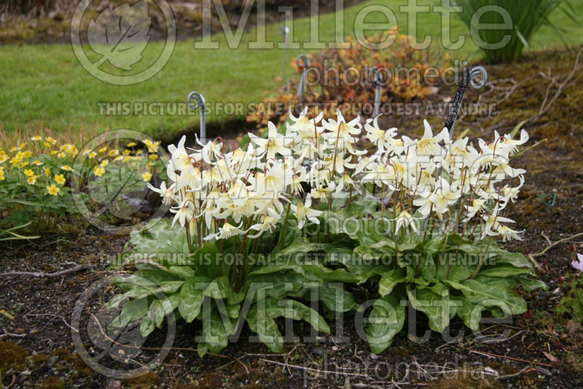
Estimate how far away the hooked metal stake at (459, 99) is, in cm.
250.0
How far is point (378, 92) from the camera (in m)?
3.81
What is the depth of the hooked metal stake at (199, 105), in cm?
299.6
